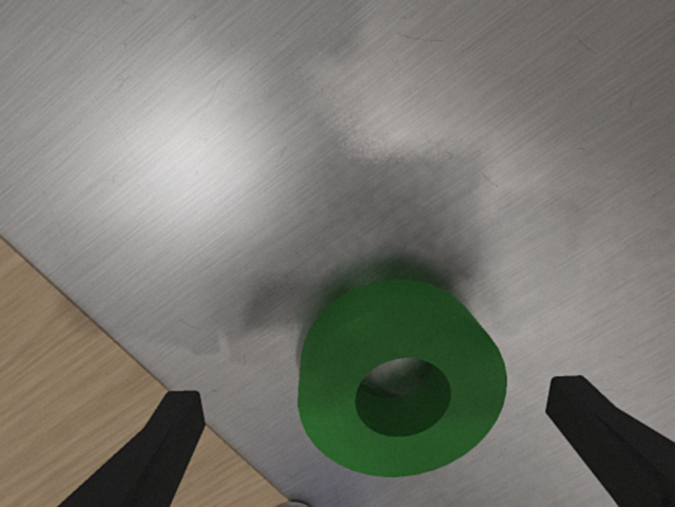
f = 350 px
(1) please estimate depth for the spot at pixel (248, 164)
No need to be exact.
Solution: The camera is 11 cm from the spot at pixel (248, 164).
(2) please estimate depth for the spot at pixel (111, 95)
No need to be exact.
Solution: The camera is 10 cm from the spot at pixel (111, 95).
(3) please estimate depth for the spot at pixel (496, 254)
No need to be exact.
Solution: The camera is 12 cm from the spot at pixel (496, 254).
(4) please estimate depth for the spot at pixel (1, 113)
No need to be exact.
Solution: The camera is 10 cm from the spot at pixel (1, 113).
